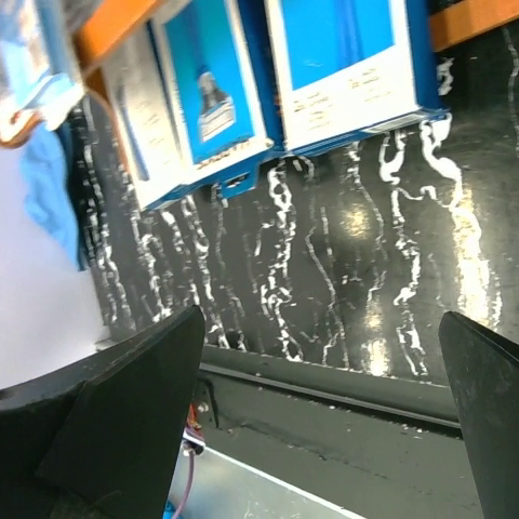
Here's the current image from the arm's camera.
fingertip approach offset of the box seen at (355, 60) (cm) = 18.4
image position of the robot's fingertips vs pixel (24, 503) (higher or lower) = higher
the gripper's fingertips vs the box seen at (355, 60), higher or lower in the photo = lower
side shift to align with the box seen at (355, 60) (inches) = right 0.9
